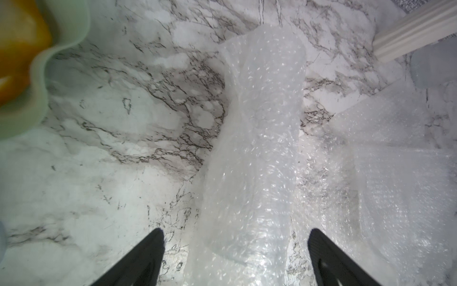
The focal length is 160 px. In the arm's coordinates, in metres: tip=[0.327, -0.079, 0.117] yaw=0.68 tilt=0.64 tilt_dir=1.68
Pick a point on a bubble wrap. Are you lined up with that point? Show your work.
Bubble wrap: pixel (238, 245)
Going straight down, the gripper lands at: (201, 195)
Error right in the image: about 0.015 m
Error up in the image: about -0.021 m
Image right, in the arm's axes = (cos(yaw), sin(yaw)) = (cos(0.68), sin(0.68)) = (0.778, 0.629)
Image up, in the arm's axes = (-sin(yaw), cos(yaw)) = (-0.629, 0.778)
Move = error right * image right + error up * image up = 0.015 * (0.778, 0.629) + (-0.021) * (-0.629, 0.778) = (0.025, -0.007) m
Target = tip + move = (0.327, -0.079) + (0.025, -0.007) = (0.352, -0.086) m
Distance to move = sqrt(0.025^2 + (-0.007)^2) = 0.026 m
Lined up (within 0.02 m)? 0.026 >= 0.02, so no
